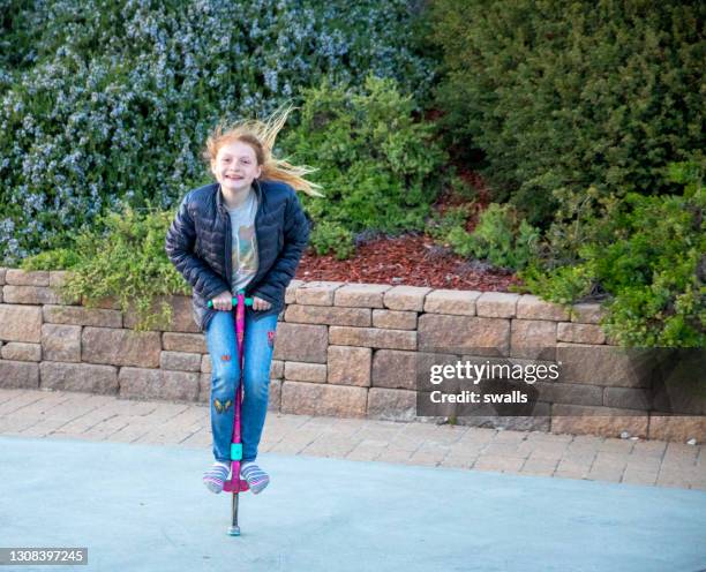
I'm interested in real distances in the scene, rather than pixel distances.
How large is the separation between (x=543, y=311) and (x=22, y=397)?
11.1 feet

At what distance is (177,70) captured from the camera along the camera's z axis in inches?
356

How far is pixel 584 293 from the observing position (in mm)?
6711

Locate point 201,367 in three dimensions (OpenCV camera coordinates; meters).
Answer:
(-0.97, 0.52, 7.24)

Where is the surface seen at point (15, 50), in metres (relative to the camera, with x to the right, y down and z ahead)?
(-2.91, -2.04, 9.82)

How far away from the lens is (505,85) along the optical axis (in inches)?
322

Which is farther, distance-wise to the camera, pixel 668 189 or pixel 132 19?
pixel 132 19

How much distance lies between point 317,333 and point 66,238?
2154 millimetres

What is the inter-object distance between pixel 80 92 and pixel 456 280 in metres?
3.30

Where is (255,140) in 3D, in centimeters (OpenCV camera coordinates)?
(-42, -63, 488)

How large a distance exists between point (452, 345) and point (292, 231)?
7.23ft

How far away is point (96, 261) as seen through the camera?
7355 millimetres

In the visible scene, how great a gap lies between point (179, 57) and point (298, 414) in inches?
135

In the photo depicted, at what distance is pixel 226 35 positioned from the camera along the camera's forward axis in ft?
30.0

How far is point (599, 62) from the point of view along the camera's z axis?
754cm

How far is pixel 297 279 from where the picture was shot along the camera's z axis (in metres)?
7.31

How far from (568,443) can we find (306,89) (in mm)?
3696

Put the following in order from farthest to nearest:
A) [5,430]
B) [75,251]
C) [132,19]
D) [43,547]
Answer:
[132,19], [75,251], [5,430], [43,547]

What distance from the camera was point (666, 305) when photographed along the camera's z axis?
21.2 ft

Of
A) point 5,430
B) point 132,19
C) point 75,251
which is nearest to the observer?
point 5,430

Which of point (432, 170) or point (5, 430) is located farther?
point (432, 170)

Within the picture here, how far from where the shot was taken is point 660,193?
7547 mm
